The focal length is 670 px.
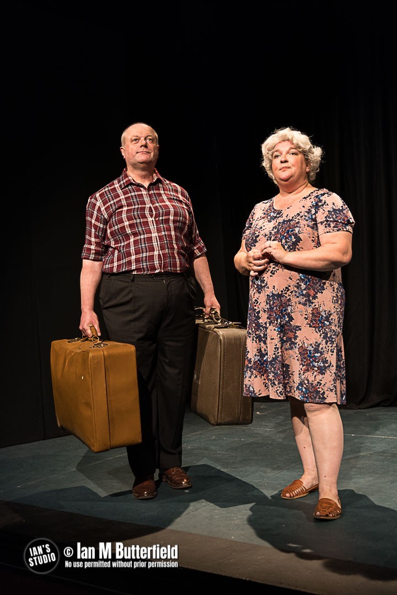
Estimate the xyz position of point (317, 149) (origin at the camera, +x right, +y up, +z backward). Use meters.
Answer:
(0.47, 0.59, -2.67)

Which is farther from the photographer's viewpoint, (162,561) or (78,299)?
(78,299)

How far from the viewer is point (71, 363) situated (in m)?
2.77

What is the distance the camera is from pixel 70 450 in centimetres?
407

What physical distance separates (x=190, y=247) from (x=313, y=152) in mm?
790

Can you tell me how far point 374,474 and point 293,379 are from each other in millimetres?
873

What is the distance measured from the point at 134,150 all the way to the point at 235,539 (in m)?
1.65

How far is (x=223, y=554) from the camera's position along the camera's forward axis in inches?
90.1

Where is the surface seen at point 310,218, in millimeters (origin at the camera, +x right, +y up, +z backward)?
(418, 294, -2523)

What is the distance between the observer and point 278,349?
2557 mm

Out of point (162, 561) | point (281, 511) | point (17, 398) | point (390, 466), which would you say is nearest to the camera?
point (162, 561)

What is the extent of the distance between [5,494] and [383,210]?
9.55 feet

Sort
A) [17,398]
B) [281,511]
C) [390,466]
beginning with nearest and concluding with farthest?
[281,511] < [390,466] < [17,398]

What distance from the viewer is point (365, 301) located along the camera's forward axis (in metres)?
4.57

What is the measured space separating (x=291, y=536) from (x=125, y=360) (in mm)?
912

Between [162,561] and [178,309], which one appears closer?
[162,561]

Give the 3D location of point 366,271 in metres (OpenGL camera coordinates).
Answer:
(1.14, 0.18, -4.55)

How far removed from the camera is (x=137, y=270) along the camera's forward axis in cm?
288

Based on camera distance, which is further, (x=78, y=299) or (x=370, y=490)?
(x=78, y=299)

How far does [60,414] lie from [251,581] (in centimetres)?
124

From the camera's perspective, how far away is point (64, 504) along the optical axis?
2.99 m

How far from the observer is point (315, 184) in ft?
15.8

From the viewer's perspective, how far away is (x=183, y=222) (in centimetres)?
305
